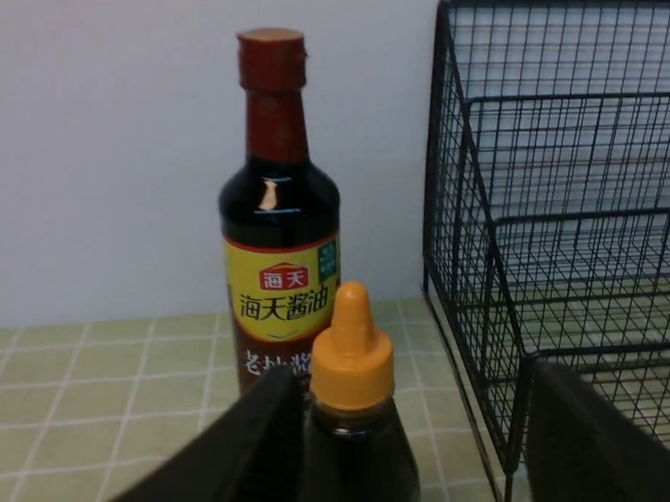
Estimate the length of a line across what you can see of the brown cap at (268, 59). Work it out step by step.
Physical span ≈ 2.9 cm
Edge pixels: (239, 59), (305, 59)
Span in the image = 305 - 239 = 66 px
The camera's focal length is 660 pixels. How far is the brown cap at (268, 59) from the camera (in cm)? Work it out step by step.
Depth = focal length * physical span / span in the image = 660 * 2.9 / 66 = 29.0 cm
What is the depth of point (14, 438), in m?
0.40
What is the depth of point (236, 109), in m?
0.46
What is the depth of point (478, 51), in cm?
47.0
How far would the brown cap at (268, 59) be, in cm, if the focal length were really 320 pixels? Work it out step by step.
Depth = focal length * physical span / span in the image = 320 * 2.9 / 66 = 14.1 cm
